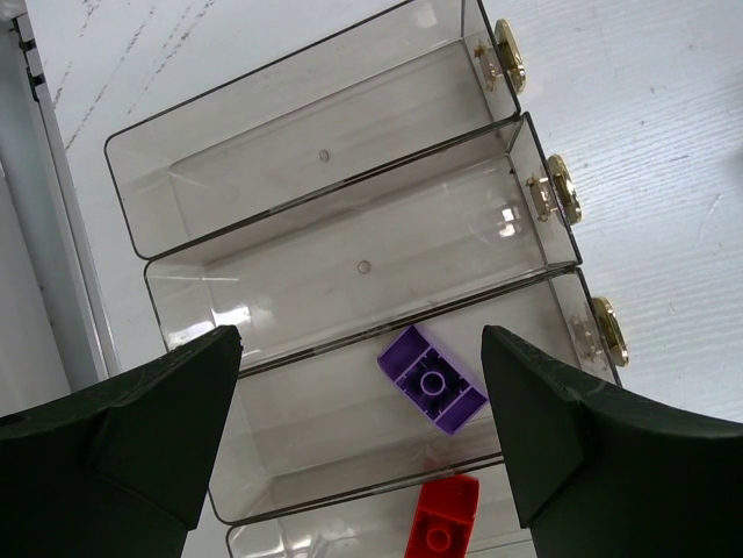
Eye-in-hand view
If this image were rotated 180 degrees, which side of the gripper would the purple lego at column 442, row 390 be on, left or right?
left
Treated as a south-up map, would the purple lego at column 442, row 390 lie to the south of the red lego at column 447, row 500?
yes
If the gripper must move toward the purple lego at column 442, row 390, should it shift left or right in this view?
right
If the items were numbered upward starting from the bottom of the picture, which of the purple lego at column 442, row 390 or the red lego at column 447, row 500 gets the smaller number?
the red lego
